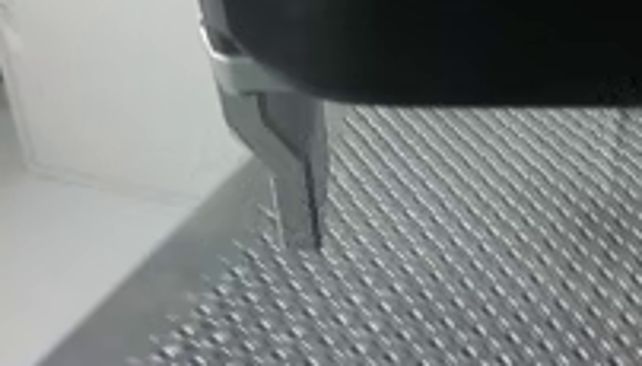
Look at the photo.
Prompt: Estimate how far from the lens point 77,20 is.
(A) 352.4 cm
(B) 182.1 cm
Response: (B)

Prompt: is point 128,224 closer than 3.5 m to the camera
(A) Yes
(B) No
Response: (A)

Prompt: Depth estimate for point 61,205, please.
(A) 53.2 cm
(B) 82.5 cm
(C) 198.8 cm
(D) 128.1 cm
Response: (C)

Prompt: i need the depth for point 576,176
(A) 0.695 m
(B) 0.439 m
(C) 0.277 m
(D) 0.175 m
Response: (A)

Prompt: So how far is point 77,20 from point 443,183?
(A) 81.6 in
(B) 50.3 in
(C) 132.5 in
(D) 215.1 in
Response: (B)

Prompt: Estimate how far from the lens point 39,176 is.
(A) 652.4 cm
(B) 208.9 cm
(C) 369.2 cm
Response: (B)

